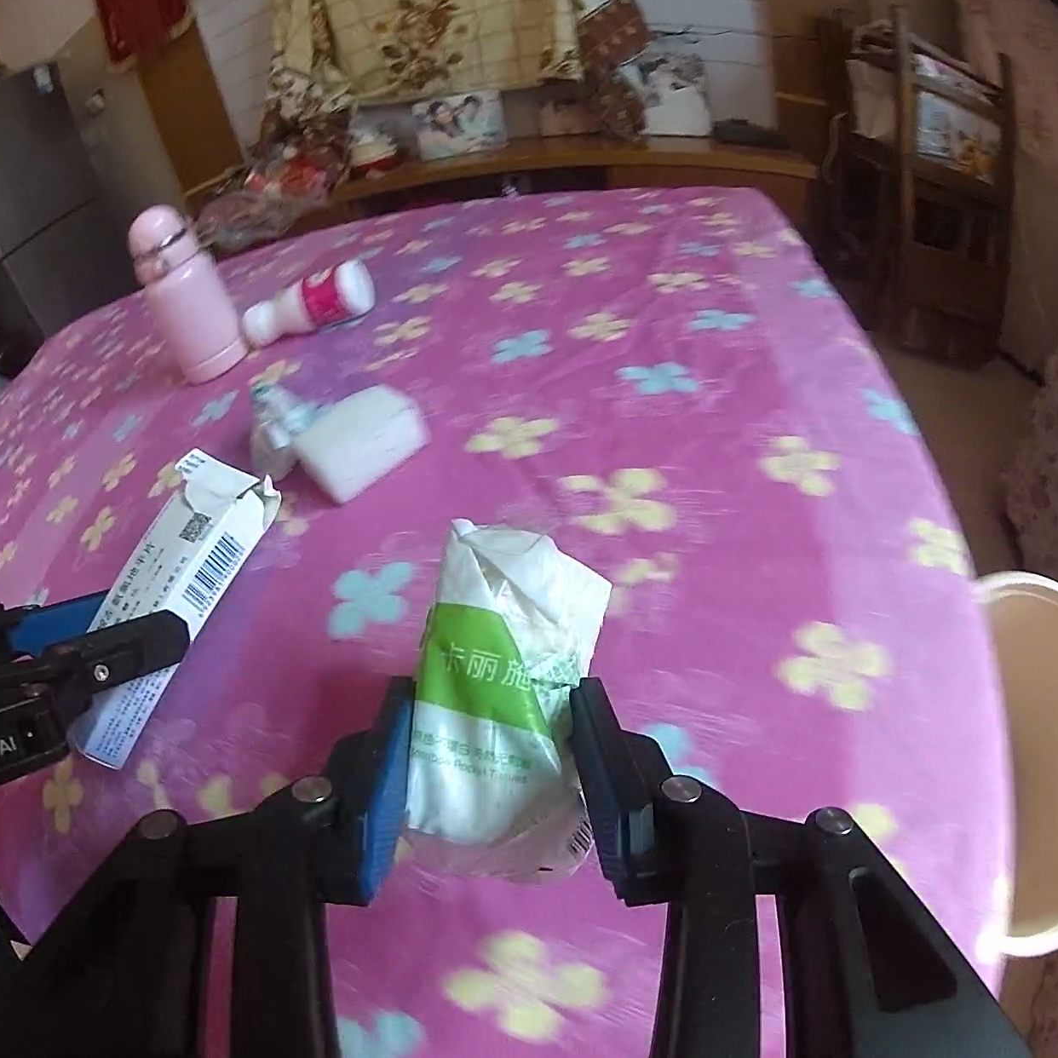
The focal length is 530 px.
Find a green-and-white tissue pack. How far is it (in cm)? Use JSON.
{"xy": [497, 806], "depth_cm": 9.8}
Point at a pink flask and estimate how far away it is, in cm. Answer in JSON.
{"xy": [189, 302], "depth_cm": 34.8}
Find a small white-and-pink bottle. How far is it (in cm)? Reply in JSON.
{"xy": [336, 294], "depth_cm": 37.2}
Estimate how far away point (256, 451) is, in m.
0.283
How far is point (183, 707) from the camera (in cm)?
20.1
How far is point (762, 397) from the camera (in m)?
0.255
